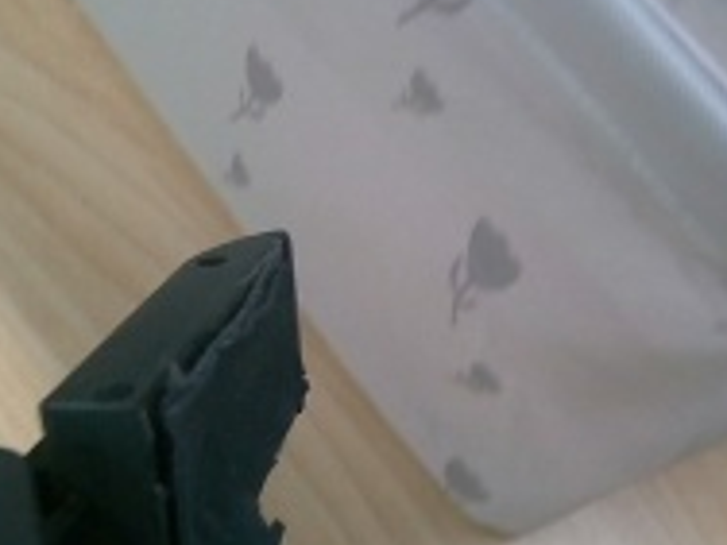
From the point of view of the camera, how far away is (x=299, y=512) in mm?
290

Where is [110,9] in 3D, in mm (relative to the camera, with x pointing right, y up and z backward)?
(-90, 96, -323)

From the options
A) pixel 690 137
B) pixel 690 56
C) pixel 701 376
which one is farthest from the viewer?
pixel 690 56

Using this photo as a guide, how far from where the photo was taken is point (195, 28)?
276 mm

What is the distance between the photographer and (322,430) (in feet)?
0.994

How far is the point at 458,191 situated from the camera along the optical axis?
0.205m

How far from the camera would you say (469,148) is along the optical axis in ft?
0.635

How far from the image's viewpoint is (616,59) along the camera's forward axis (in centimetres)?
15.1

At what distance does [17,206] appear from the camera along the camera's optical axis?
31.4 centimetres

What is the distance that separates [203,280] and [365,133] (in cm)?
14.3

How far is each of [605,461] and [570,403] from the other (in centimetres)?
2.2

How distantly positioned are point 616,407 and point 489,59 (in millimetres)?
92

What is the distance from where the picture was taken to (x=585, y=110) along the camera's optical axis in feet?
0.523

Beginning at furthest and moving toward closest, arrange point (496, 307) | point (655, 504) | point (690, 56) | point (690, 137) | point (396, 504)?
point (690, 56) → point (655, 504) → point (396, 504) → point (496, 307) → point (690, 137)

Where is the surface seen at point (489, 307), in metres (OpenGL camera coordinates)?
(0.033, -0.009, -0.218)

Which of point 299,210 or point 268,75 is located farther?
point 299,210

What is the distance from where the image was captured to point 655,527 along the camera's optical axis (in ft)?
1.028

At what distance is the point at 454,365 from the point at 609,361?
61 millimetres

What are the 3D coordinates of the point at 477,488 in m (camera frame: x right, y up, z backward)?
(0.038, -0.071, -0.280)

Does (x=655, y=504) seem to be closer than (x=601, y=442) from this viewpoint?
No

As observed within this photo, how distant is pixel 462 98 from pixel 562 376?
7.6 centimetres

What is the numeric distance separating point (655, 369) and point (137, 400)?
0.465ft

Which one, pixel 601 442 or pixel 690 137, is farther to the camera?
pixel 601 442
